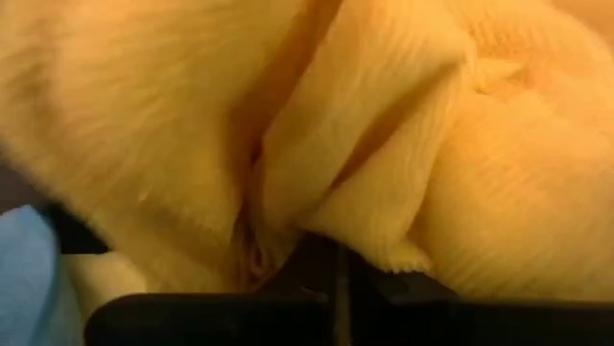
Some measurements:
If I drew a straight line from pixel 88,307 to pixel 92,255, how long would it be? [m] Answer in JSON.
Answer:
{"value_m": 0.025}
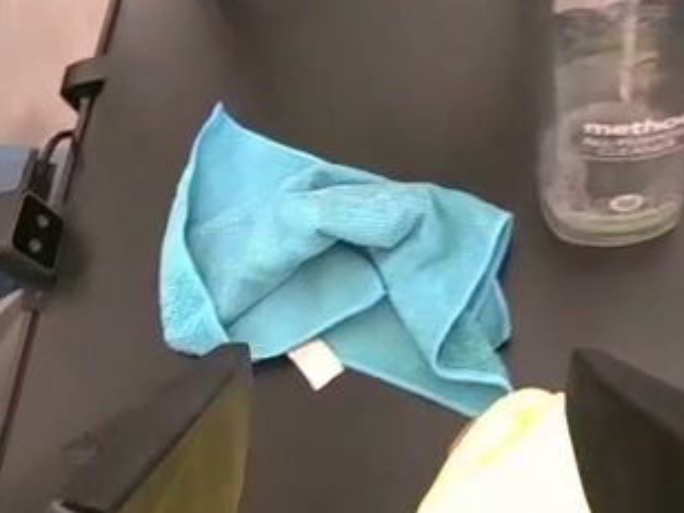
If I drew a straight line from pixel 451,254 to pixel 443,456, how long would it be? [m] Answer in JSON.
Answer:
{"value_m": 0.107}
